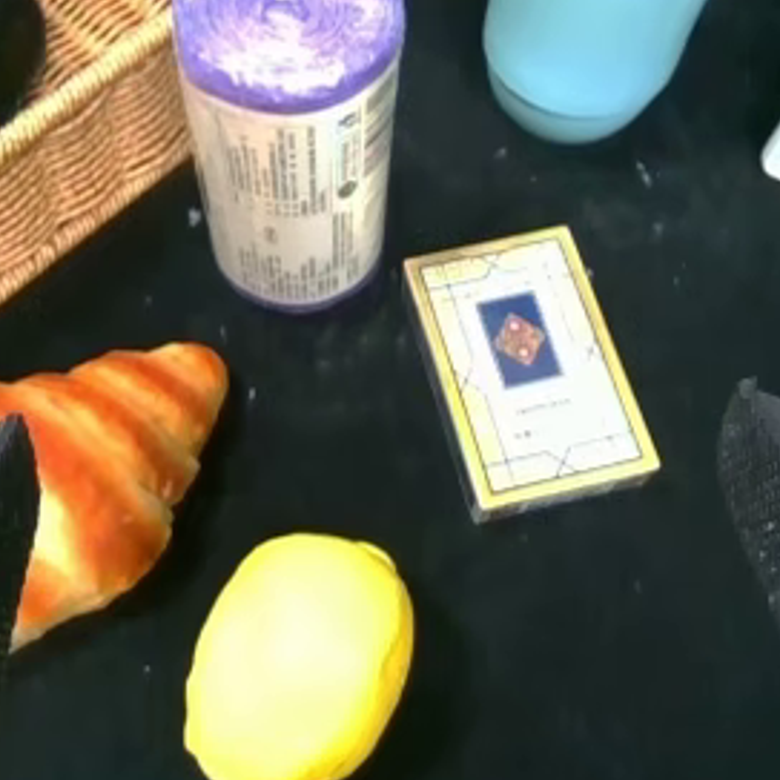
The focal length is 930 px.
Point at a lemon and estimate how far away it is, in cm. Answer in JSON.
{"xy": [299, 672], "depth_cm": 24.7}
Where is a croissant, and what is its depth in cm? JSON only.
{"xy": [121, 414], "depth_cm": 29.4}
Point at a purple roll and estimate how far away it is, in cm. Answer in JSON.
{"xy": [285, 12], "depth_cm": 24.6}
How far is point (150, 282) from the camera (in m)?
0.35
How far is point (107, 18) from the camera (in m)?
0.39
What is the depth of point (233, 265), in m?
0.33
